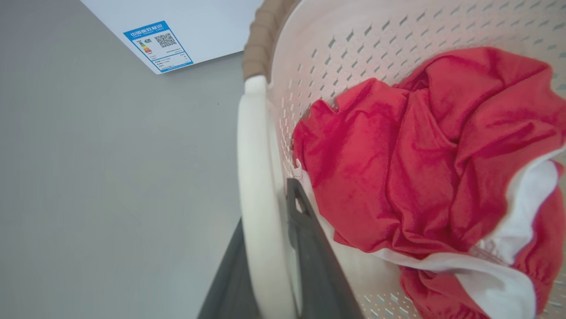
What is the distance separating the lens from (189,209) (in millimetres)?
231

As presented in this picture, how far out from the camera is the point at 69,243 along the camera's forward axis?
0.727ft

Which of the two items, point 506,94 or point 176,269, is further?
point 176,269

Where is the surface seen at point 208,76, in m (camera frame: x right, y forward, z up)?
(-0.085, 0.244, 0.104)

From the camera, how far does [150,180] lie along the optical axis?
0.23m

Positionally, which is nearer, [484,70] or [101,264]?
[484,70]

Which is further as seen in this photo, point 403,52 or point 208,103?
point 208,103

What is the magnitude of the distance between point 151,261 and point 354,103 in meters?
0.26

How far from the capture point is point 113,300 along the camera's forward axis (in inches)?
8.57

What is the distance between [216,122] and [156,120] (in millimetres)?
67

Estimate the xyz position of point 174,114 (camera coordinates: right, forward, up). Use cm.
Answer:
(-12.2, 23.9, 6.0)

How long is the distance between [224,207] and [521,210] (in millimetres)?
239

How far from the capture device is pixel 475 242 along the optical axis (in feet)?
0.50

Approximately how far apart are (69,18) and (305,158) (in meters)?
0.34

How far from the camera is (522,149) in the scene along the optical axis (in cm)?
13.8

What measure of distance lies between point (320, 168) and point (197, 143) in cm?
13.7

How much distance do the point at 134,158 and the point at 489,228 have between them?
1.060 feet

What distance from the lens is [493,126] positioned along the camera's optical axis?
0.490ft

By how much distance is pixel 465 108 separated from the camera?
0.522 feet

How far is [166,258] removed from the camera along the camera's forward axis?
225 millimetres

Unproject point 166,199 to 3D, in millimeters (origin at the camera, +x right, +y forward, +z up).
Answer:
(-127, 231, -33)
